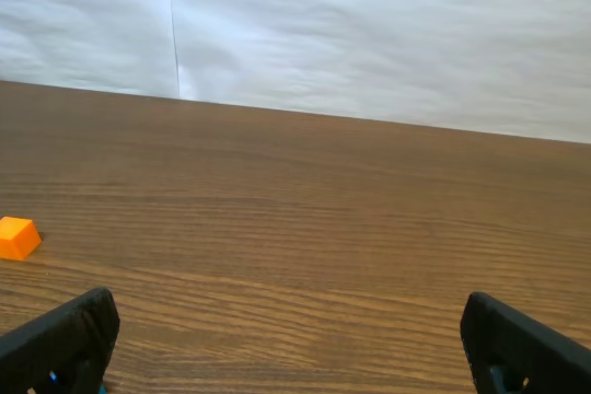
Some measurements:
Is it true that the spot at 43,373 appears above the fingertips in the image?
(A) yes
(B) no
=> (B) no
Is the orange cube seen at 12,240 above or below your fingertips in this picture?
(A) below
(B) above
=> (B) above
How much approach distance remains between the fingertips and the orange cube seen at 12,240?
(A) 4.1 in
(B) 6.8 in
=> (B) 6.8 in
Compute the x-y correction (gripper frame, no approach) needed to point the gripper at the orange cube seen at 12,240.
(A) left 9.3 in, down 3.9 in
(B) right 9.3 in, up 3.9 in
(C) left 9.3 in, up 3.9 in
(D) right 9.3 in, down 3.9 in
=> (A) left 9.3 in, down 3.9 in
